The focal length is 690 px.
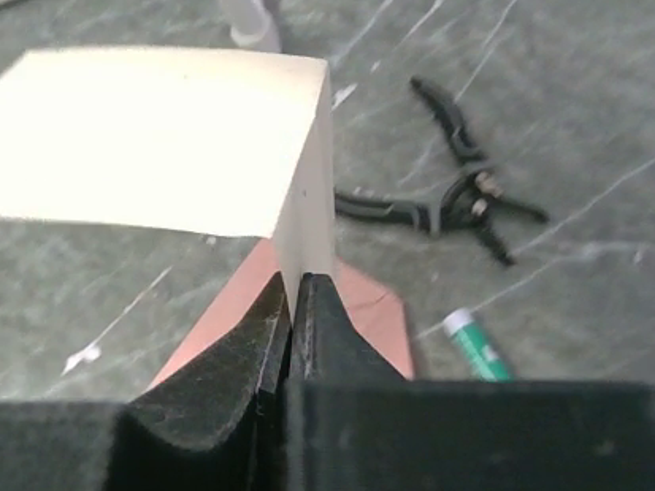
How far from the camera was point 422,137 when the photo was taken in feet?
1.788

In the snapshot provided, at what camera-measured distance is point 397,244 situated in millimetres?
516

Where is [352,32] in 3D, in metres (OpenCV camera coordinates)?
(0.022, -0.189, 0.599)

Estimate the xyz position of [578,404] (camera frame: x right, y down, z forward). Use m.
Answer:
(0.012, 0.008, 0.034)

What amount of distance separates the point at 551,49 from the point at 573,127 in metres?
0.075

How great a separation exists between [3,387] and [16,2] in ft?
1.335

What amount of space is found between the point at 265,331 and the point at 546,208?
429 mm

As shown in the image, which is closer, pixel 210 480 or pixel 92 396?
pixel 210 480

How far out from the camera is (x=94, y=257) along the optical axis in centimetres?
56.8

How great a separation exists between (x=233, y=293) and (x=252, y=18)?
8.71 inches

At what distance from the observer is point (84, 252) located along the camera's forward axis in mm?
572

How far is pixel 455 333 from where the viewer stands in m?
0.466

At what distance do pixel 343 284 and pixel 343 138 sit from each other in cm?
12.6

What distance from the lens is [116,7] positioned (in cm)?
67.2

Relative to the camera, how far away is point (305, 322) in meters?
0.114

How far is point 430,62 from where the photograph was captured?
0.569m

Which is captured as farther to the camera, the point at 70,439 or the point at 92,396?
the point at 92,396

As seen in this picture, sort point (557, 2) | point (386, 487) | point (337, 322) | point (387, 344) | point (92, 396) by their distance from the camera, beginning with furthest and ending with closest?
1. point (557, 2)
2. point (92, 396)
3. point (387, 344)
4. point (337, 322)
5. point (386, 487)

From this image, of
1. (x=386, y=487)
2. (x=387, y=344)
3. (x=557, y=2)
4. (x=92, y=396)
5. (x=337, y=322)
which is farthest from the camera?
(x=557, y=2)

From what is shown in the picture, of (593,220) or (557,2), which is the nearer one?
(593,220)

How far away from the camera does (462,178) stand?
518mm

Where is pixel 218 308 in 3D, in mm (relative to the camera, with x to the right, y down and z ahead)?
(-83, 47, 527)

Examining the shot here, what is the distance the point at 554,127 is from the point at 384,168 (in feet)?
0.440
